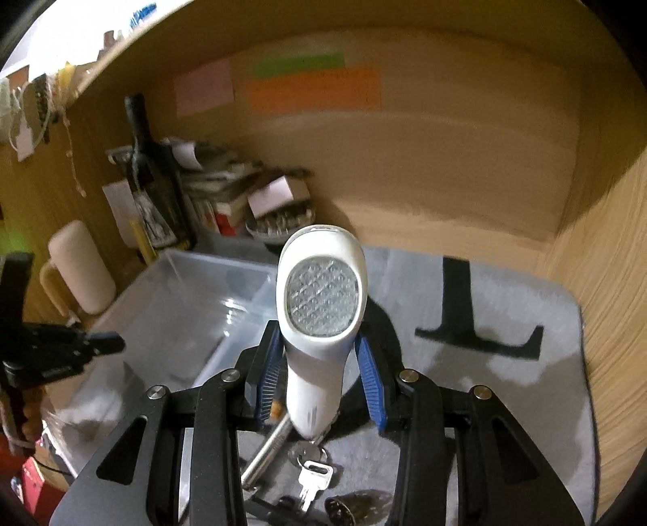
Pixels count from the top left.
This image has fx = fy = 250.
### Let me know the depth of the point at [398, 176].
A) 0.336 m
B) 0.723 m
A)

### Give the depth of the point at [321, 294] relative to the camera.
A) 0.445 m
B) 0.101 m
C) 0.272 m
D) 0.166 m
B)

### Find the distance between the point at [233, 162] and the point at [423, 305].
A) 0.650 m
B) 0.198 m
C) 0.359 m
C)

### the camera and the point at [285, 85] more than 0.1 m apart?
A) Yes
B) No
A)

### distance from camera to the point at [233, 162]?
A) 0.200 m
B) 0.376 m
B)

### Estimate how far from the lens the point at [423, 305] is.
A) 0.270 m
B) 0.595 m
A)

### I want to know how far the point at [202, 247] is from the point at [285, 85].
A) 0.538 m
B) 0.279 m
B)

